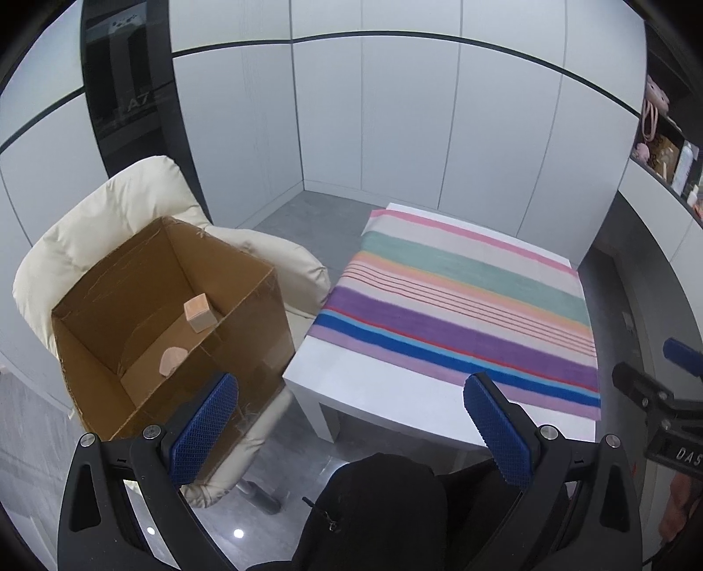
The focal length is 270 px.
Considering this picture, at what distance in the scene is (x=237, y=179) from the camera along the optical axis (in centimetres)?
116.8

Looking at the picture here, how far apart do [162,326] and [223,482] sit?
0.327 meters

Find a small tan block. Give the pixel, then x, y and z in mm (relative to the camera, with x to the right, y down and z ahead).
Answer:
(200, 312), at (-269, 29, 437)

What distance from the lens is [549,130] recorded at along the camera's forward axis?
2.499 feet

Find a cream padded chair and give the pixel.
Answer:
(110, 211)

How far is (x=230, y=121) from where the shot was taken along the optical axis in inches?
37.54

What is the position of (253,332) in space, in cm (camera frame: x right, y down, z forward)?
(-10.4, 3.9, 28.0)

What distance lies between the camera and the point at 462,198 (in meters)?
1.240

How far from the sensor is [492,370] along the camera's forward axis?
370 millimetres

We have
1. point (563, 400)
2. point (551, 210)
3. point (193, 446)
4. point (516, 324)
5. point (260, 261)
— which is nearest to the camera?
point (193, 446)

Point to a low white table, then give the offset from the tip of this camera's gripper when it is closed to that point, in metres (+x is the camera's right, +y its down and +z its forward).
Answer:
(396,395), offset (0.065, 0.103, 0.223)

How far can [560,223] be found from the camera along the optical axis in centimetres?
101.7

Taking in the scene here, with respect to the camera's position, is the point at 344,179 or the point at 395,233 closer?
the point at 395,233

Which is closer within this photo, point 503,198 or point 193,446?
point 193,446

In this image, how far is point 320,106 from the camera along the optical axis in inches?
47.83

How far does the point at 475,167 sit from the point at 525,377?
1.103 metres

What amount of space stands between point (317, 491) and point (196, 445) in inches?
28.81

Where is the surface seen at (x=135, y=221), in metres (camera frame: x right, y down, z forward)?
(-0.478, -0.168, 0.447)

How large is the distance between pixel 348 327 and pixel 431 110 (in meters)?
1.139

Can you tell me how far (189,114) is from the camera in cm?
75.2
